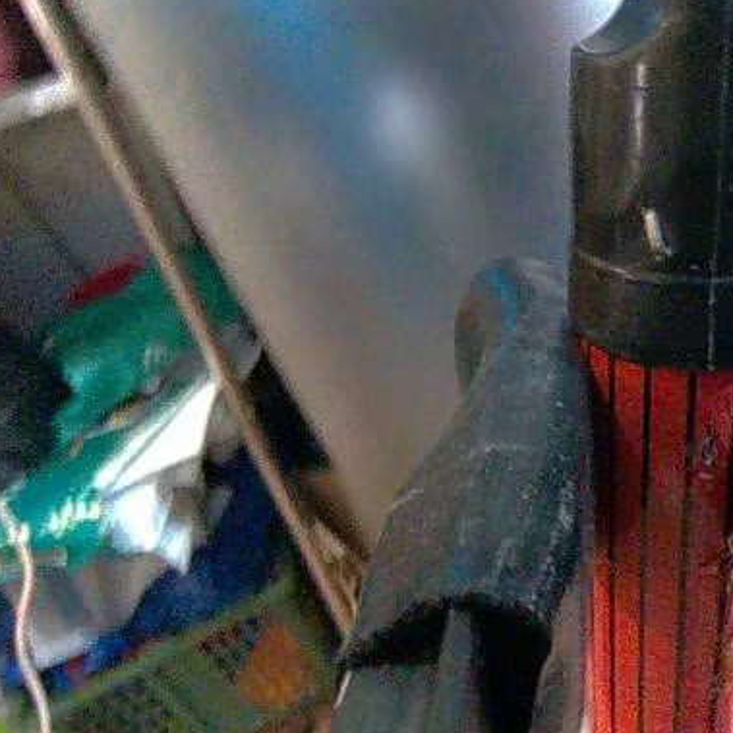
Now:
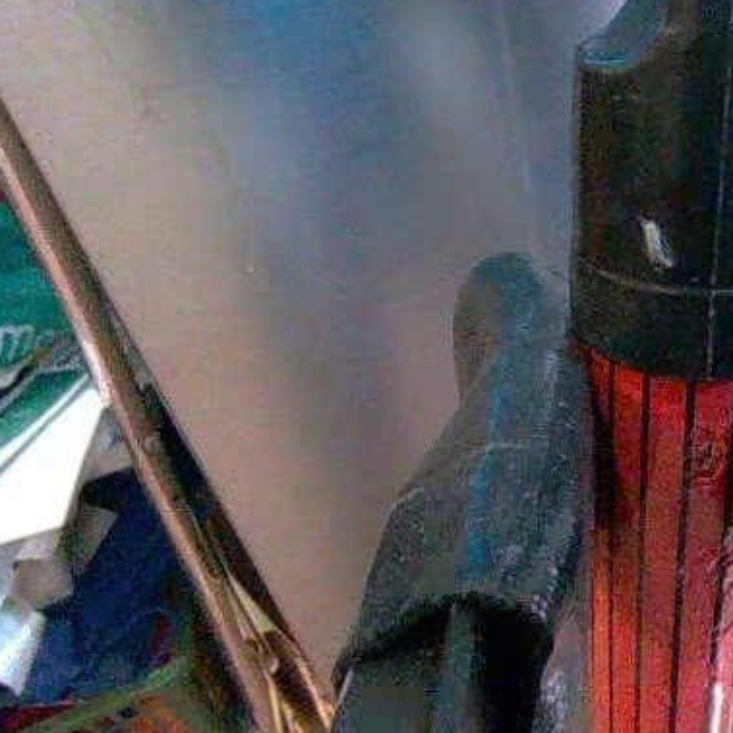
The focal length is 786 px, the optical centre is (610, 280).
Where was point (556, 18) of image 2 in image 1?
[435, 71]
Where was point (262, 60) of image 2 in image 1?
[285, 112]
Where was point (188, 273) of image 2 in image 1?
[260, 230]
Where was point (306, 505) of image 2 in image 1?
[341, 378]
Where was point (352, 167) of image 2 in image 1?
[339, 164]
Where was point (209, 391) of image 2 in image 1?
[278, 301]
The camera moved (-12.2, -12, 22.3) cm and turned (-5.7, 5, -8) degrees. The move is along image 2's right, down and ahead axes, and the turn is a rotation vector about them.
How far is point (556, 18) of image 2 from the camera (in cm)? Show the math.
In image 1: (435, 71)
Lens distortion: small
Corrected for the turn = (435, 71) rotated by (5.7, -5, 8) degrees = (393, -50)
Parallax in x = 393 - 556 = -163 px
Pixels from centre = 393 - 610 = -217 px
Depth = (focal length * move right - pixels from centre * move ahead) / parallax = (786 * (-12.2) - (-217) * 22.3) / (-163) = (-9589.2 - (-4839.1)) / (-163) = -4750.1 / (-163) = 29.1 cm
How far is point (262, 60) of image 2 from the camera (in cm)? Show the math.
In image 1: (285, 112)
Lens distortion: small
Corrected for the turn = (285, 112) rotated by (5.7, -5, 8) degrees = (225, -33)
Parallax in y = -33 - 60 = -93 px
Pixels from centre = -33 - 280 = -313 px
Depth = (focal length * move down - pixels from centre * move ahead) / parallax = (786 * (-12) - (-313) * 22.3) / (-93) = (-9432 - (-6979.9)) / (-93) = -2452.1 / (-93) = 26.4 cm
